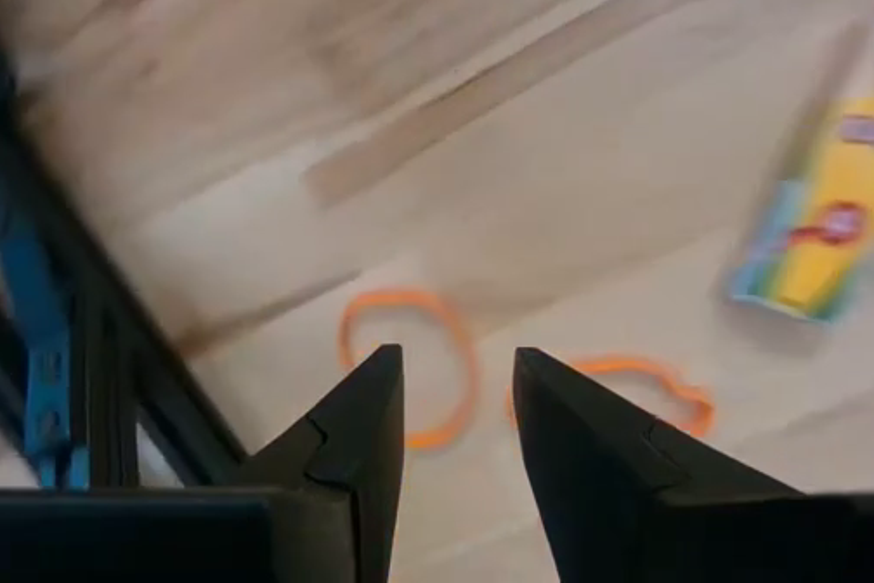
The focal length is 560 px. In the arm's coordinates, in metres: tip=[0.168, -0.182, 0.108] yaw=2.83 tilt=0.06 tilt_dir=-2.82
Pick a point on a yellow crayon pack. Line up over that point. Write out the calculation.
Yellow crayon pack: at (871, 157)
Where the gripper would land: (416, 239)
Offset right in the image ≈ 0.143 m
Offset up in the image ≈ 0.032 m
Image right, in the arm's axes = (cos(yaw), sin(yaw)) = (cos(2.83), sin(2.83)) = (-0.952, 0.307)
Image up, in the arm's axes = (-sin(yaw), cos(yaw)) = (-0.307, -0.952)
Move = offset right * image right + offset up * image up = 0.143 * (-0.952, 0.307) + 0.032 * (-0.307, -0.952) = (-0.146, 0.013) m
New position = tip + move = (0.168, -0.182) + (-0.146, 0.013) = (0.022, -0.169) m
Distance to move = sqrt((-0.146)^2 + 0.013^2) = 0.147 m
Lined up before the move (within 0.02 m)? 0.147 >= 0.02, so no
